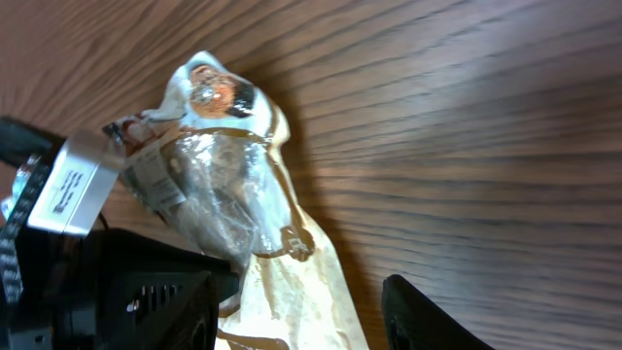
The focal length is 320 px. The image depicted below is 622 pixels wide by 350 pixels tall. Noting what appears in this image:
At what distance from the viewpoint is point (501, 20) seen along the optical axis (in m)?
0.116

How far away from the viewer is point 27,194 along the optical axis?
0.423 ft

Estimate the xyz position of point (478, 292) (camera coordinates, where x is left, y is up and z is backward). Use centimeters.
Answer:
(-8.2, -5.7, -15.0)

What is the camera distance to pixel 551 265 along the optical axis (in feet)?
0.431

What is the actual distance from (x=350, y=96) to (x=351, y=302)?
0.109 m

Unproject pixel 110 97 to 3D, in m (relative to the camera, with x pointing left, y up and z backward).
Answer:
(0.163, 0.063, -0.258)

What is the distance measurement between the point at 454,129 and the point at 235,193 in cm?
11.4

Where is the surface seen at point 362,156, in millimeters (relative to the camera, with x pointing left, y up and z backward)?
(-27, 9, -160)

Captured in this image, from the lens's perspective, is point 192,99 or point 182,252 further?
point 182,252

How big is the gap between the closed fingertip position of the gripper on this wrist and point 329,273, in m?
0.077

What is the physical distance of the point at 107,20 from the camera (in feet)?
0.761

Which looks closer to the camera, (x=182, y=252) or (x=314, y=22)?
(x=314, y=22)

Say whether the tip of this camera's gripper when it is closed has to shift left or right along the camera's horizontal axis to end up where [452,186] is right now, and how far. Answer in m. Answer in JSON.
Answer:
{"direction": "right", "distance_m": 0.066}

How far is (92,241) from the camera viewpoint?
172 millimetres

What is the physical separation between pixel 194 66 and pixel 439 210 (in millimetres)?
142

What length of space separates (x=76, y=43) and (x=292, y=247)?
10.01 inches

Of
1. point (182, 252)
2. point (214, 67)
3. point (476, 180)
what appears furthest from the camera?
point (182, 252)

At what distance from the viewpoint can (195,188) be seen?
0.592 ft

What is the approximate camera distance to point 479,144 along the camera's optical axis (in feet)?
0.433

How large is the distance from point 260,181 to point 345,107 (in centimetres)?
5.8

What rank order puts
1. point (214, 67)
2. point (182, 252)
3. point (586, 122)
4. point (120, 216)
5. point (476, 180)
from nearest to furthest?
point (586, 122), point (476, 180), point (214, 67), point (182, 252), point (120, 216)

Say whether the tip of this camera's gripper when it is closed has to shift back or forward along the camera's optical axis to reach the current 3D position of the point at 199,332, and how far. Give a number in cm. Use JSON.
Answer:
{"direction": "back", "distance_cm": 2.3}

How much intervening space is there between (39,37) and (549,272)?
42.0cm

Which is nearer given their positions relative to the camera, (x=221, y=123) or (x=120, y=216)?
(x=221, y=123)

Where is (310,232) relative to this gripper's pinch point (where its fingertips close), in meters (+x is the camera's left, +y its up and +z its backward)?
(-0.001, 0.003, -0.074)

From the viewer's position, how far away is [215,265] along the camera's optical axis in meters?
0.195

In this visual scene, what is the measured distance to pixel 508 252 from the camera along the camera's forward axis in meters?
0.138
